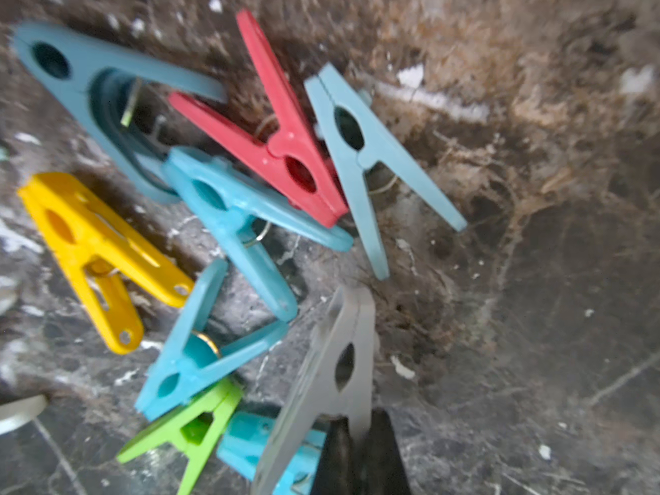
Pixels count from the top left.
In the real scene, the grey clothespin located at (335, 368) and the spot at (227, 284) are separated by 5.1 centimeters, point to point.
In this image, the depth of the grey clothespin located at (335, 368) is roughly 8.4 centimeters.
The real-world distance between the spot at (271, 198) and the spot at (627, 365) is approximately 12.3 centimeters.
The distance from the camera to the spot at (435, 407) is 11.6 centimeters.
